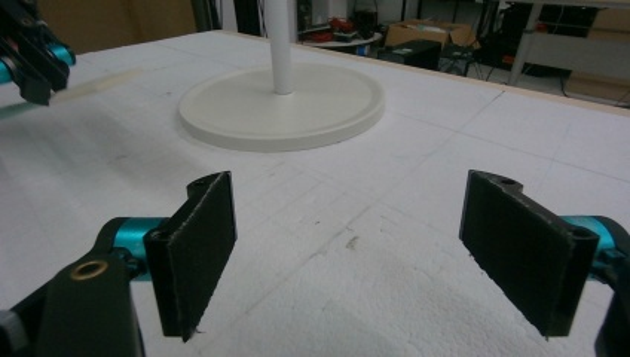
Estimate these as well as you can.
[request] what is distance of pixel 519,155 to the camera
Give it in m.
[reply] 0.246 m
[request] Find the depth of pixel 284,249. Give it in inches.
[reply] 6.8 in
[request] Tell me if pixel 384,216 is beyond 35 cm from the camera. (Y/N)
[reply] N
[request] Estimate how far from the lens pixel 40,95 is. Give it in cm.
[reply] 21.2 cm
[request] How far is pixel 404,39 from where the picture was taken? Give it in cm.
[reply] 246.0 cm
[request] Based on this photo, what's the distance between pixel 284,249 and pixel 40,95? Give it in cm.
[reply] 19.2 cm
